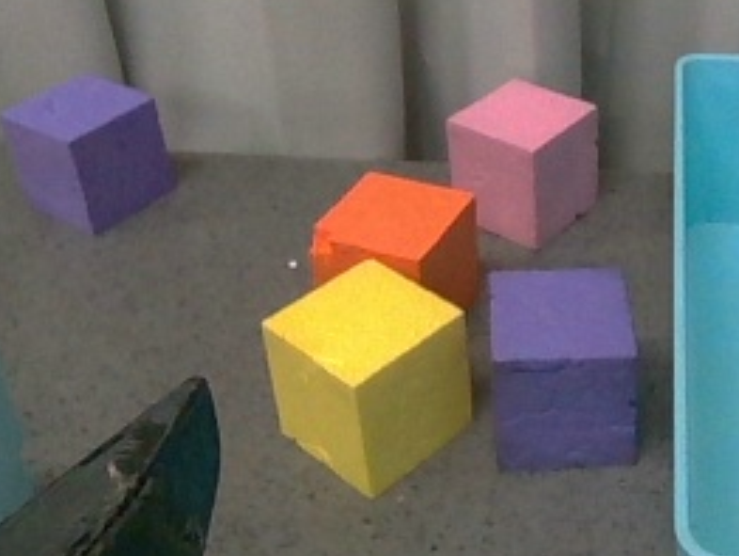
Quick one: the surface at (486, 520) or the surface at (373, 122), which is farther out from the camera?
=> surface at (373, 122)
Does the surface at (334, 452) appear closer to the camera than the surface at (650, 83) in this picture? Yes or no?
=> yes
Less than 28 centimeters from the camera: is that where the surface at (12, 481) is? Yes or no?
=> no
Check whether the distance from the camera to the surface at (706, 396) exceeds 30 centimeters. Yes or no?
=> yes
